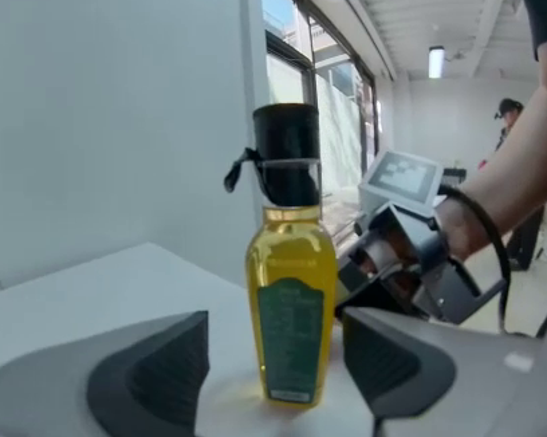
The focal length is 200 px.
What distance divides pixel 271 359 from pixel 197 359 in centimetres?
5.5

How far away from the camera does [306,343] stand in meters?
0.10

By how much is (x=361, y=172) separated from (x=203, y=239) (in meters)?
2.86

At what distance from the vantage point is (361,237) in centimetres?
16.1

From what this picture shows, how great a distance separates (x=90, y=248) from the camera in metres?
0.39

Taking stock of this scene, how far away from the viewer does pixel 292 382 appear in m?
0.11

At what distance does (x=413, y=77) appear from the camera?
2.97m

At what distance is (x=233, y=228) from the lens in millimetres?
744

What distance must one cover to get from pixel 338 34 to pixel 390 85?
74.01 inches

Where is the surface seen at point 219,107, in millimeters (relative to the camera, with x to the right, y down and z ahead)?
(-185, -380, 625)

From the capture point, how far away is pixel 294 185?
9.1cm

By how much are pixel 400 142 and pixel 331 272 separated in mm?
4341

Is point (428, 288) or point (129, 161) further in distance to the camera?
point (129, 161)

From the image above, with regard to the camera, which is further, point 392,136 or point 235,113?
point 392,136

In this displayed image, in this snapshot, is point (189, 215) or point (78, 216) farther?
point (189, 215)

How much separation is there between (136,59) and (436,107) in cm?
456.7

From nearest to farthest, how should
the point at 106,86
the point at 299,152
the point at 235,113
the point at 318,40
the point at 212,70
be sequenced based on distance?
1. the point at 299,152
2. the point at 106,86
3. the point at 212,70
4. the point at 235,113
5. the point at 318,40

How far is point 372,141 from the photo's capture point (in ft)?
10.64

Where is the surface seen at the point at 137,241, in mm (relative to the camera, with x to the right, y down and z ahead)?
(-368, 65, 481)

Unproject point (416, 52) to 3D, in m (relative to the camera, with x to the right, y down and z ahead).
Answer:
(2.433, -2.774, 2.399)

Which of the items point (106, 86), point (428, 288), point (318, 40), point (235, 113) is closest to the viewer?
point (428, 288)

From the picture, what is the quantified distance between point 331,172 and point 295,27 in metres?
1.43

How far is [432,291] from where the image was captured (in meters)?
0.12
